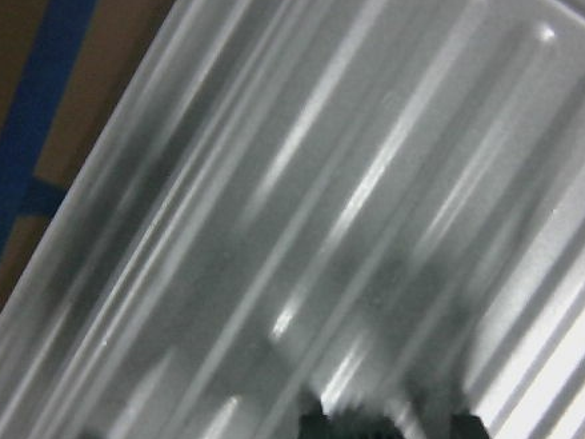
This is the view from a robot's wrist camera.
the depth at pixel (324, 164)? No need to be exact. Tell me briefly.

The estimated depth of pixel (324, 164) from the camera is 14 cm.

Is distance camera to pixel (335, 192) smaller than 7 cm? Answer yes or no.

no

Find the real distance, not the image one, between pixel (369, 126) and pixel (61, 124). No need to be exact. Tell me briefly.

Measured in 3D, the distance from pixel (369, 126) to pixel (61, 124) is 7 cm.

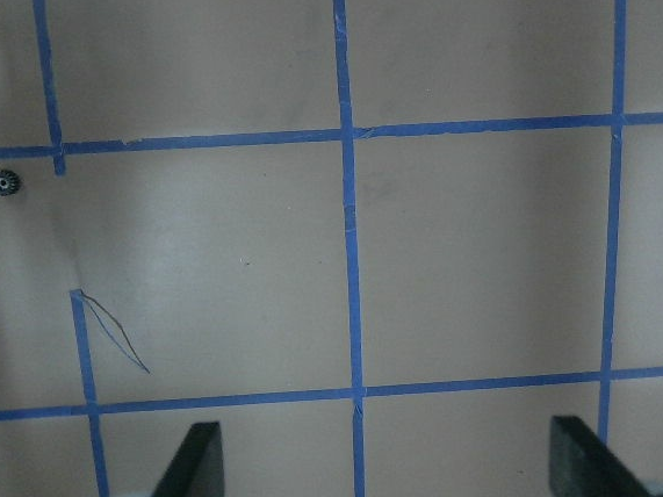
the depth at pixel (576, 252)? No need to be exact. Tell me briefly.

The estimated depth of pixel (576, 252) from the camera is 49 cm.

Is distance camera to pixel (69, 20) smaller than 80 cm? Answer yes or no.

yes

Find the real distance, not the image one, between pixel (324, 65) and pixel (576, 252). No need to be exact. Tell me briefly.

Measured in 3D, the distance from pixel (324, 65) to pixel (576, 252) is 28 cm.

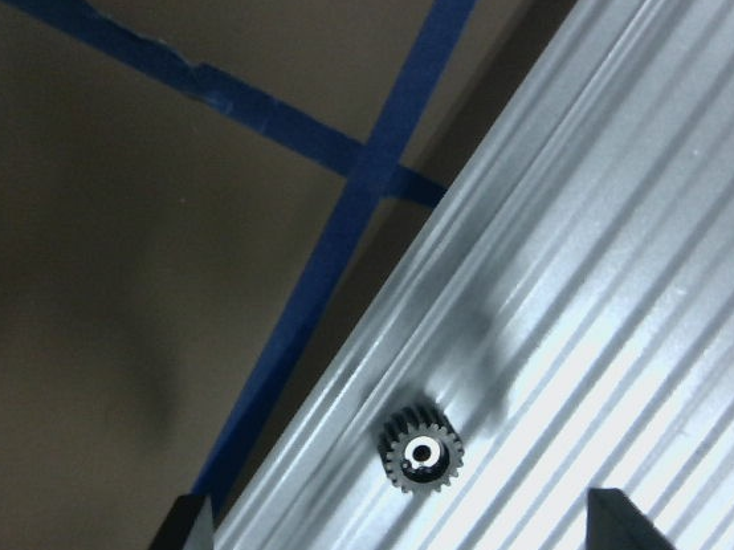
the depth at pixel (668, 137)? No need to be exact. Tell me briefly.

The estimated depth of pixel (668, 137) from the camera is 16 cm.

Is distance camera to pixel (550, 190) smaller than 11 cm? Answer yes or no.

no

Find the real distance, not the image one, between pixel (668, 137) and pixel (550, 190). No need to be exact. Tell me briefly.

Measured in 3D, the distance from pixel (668, 137) to pixel (550, 190) is 3 cm.

